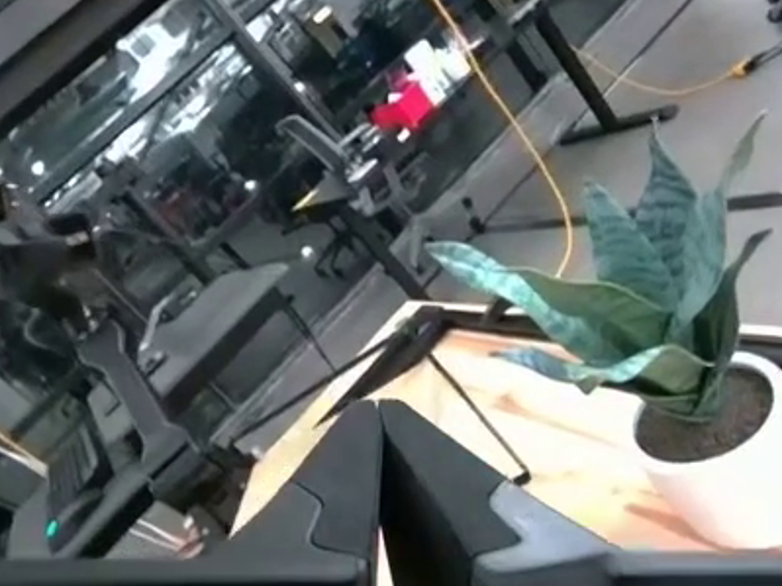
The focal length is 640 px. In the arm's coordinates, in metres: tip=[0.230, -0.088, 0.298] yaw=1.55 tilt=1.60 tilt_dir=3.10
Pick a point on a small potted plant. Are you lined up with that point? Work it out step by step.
Small potted plant: pixel (643, 324)
Spot straight below the gripper: below the picture
Offset right in the picture ≈ 0.085 m
Offset up in the picture ≈ 0.219 m
Picture right, in the arm's axes = (cos(yaw), sin(yaw)) = (cos(1.55), sin(1.55)) = (0.021, 1.000)
Picture up, in the arm's axes = (-sin(yaw), cos(yaw)) = (-1.000, 0.021)
Move = offset right × picture right + offset up × picture up = 0.085 × (0.021, 1.000) + 0.219 × (-1.000, 0.021) = (-0.217, 0.090) m
Goal = tip + move = (0.230, -0.088) + (-0.217, 0.090) = (0.013, 0.002) m
Length of the move = √((-0.217)² + 0.090²) = 0.235 m
Lined up (within 0.02 m)? 0.235 ≥ 0.02, so no
